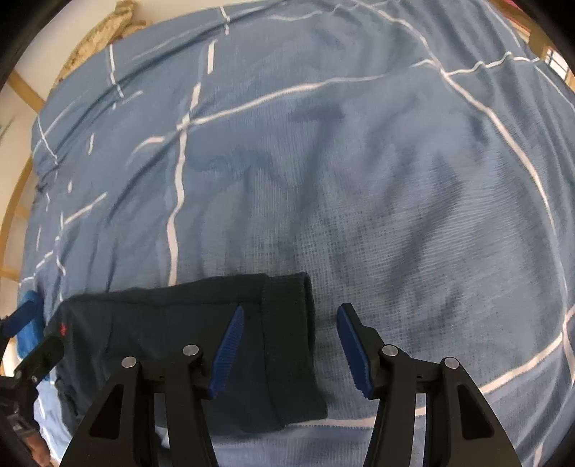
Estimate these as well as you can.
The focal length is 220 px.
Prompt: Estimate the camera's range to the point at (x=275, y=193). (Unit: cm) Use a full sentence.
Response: Looking through the camera, the point at (x=275, y=193) is about 15.9 centimeters away.

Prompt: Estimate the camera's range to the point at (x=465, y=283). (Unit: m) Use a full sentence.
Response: The point at (x=465, y=283) appears at a camera distance of 0.099 meters.

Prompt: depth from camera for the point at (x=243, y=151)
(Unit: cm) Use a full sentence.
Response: Along the camera's viewing axis, the point at (x=243, y=151) is 18.0 centimeters out.

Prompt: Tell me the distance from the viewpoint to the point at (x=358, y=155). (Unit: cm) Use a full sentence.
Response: The depth of the point at (x=358, y=155) is 13.9 centimeters.

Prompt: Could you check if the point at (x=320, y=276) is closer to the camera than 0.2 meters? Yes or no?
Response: Yes

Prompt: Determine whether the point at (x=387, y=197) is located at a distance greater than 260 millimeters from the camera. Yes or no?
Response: No

